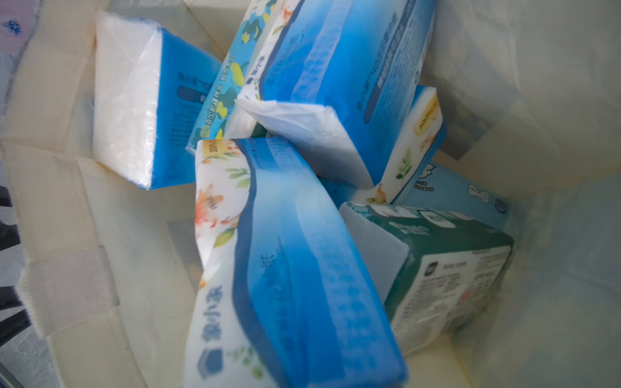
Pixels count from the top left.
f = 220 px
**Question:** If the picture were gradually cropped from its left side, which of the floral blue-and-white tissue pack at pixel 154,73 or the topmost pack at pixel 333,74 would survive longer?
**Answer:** the topmost pack

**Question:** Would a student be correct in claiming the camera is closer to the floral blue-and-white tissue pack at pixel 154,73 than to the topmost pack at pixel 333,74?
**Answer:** no

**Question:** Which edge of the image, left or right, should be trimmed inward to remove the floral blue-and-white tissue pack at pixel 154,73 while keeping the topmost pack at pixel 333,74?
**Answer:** left

